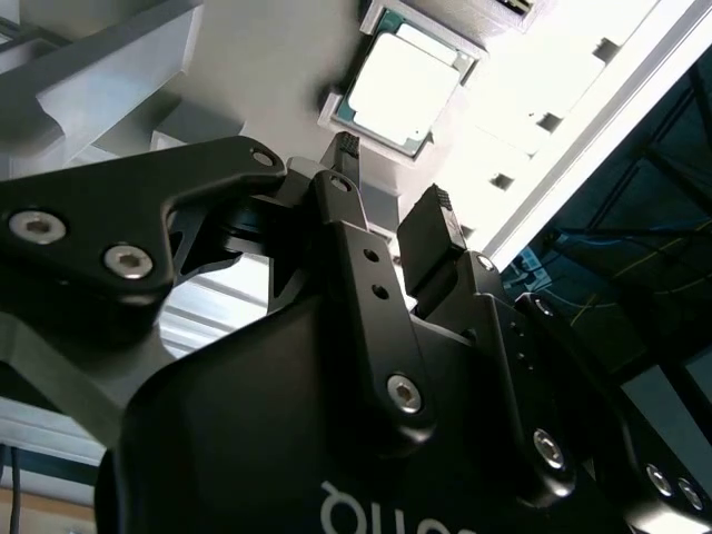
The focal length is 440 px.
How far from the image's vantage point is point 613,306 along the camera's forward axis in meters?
1.408

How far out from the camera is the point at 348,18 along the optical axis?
19.9cm

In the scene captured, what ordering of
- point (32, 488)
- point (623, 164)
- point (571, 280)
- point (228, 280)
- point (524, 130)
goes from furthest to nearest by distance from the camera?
point (571, 280), point (623, 164), point (32, 488), point (228, 280), point (524, 130)

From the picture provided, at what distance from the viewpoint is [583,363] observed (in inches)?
4.25

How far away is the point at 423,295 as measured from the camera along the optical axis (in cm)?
13.8

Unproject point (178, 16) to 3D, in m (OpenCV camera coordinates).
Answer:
(-0.072, -0.103, 0.181)

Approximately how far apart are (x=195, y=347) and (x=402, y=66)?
0.894 feet

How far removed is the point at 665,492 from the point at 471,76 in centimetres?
17.5

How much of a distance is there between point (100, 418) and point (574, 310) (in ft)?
5.153

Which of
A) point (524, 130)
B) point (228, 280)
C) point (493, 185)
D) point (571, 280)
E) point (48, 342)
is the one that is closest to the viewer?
point (48, 342)

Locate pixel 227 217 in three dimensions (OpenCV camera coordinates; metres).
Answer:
(-0.030, -0.012, 0.106)

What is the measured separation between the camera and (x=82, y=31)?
0.207 meters

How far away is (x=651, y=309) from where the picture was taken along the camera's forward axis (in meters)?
1.371

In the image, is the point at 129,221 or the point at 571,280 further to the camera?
the point at 571,280

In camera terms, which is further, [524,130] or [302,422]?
[524,130]

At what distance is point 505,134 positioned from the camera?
239 mm

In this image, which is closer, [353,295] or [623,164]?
[353,295]

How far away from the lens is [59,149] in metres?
0.105

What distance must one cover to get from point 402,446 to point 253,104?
203mm

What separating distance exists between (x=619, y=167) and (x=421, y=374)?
4.152 feet

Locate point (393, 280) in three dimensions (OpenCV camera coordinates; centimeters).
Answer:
(0.8, 0.3, 9.3)

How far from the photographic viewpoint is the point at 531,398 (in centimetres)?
8.4
